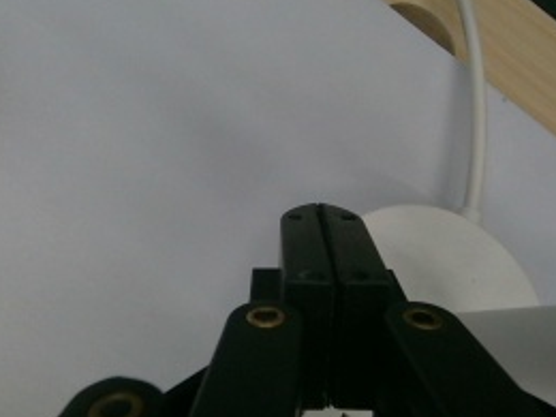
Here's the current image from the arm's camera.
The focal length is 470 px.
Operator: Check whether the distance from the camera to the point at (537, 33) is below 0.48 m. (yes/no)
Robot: Yes
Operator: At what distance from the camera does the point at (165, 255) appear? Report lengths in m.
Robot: Roughly 0.171 m
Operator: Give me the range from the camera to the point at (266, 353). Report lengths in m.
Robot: Roughly 0.064 m
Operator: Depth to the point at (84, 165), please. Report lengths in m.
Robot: Roughly 0.172 m
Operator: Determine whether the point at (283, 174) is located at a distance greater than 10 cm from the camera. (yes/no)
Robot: Yes
